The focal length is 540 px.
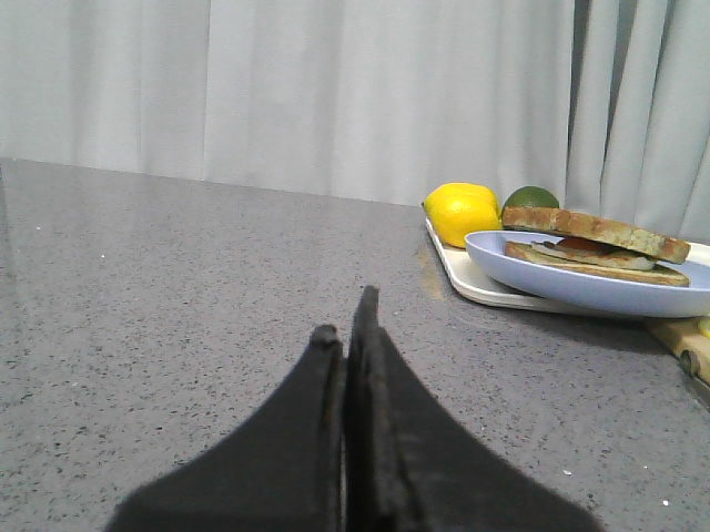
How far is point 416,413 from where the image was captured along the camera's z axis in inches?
3.12

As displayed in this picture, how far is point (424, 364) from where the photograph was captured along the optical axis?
1.151ft

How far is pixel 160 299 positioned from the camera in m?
0.398

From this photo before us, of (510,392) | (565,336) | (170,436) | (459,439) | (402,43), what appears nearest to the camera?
(459,439)

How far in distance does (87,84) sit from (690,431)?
0.773 meters

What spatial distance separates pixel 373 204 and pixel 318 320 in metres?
0.408

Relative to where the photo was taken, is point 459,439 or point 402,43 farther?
point 402,43

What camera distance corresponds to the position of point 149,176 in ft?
2.584

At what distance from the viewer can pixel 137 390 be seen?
29.0 cm

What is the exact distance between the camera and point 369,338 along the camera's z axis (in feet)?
0.345

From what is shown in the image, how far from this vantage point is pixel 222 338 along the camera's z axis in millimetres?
353

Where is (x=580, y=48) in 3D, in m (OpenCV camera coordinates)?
(0.300, -0.258, 0.732)

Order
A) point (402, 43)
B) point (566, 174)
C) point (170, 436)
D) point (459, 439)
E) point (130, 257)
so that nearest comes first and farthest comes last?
point (459, 439) < point (170, 436) < point (130, 257) < point (402, 43) < point (566, 174)

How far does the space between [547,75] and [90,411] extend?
67.9cm

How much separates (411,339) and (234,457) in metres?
0.323

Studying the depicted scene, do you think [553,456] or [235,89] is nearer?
[553,456]

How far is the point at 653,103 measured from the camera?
0.769 meters

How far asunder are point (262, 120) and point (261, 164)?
0.062 meters

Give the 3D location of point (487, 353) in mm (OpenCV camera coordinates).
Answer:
(91, 77, 376)

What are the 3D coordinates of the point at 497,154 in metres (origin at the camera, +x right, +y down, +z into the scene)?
(0.202, -0.124, 0.778)

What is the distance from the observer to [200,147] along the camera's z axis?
0.768m

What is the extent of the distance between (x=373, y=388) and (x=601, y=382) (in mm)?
315

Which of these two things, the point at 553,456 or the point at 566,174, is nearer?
the point at 553,456
